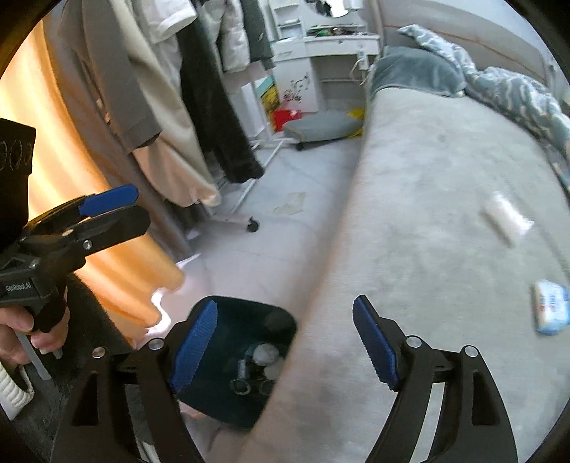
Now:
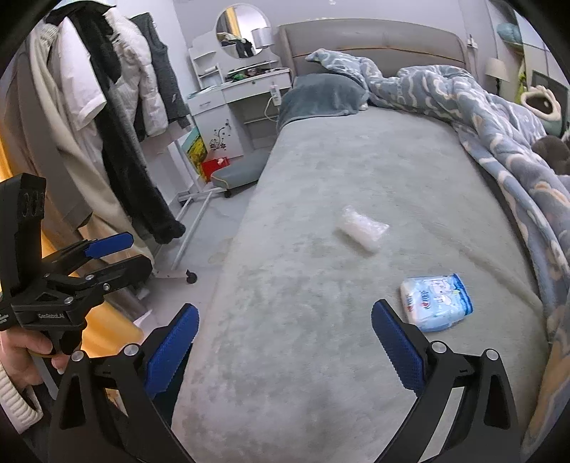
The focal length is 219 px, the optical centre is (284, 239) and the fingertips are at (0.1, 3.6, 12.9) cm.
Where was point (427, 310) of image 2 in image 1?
[552, 313]
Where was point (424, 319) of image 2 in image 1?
[550, 321]
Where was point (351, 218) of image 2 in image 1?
[503, 204]
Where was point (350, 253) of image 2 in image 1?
[495, 239]
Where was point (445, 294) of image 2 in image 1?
[561, 301]
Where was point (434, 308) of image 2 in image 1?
[556, 312]
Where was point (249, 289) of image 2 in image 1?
[406, 256]
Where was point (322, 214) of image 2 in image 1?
[464, 190]
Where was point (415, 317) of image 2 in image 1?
[546, 318]
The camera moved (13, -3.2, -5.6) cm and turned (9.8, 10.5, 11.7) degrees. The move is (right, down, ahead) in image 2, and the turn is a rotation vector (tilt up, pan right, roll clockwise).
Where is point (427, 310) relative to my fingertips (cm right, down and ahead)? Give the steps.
Match in image 1: (552, 313)
Lens distortion: too large to triangulate
Estimated depth ≈ 16.5 cm
Right of the camera ≈ 13.4 cm
Down from the camera ≈ 6.6 cm
From the fingertips = (right, down, depth) − fingertips = (13.4, 6.6, 16.5) − (0.1, 3.6, 12.9) = (13.3, 3.0, 3.6) cm
Is that point where the fingertips would close? no
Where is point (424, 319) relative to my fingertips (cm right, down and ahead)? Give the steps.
Match in image 1: (550, 321)
Lens distortion: too large to triangulate
Estimated depth ≈ 16.1 cm
Right of the camera ≈ 12.9 cm
Down from the camera ≈ 7.3 cm
From the fingertips = (right, down, depth) − fingertips = (12.9, 7.3, 16.1) − (0.1, 3.6, 12.9) = (12.8, 3.7, 3.2) cm
Is that point where the fingertips would close? no
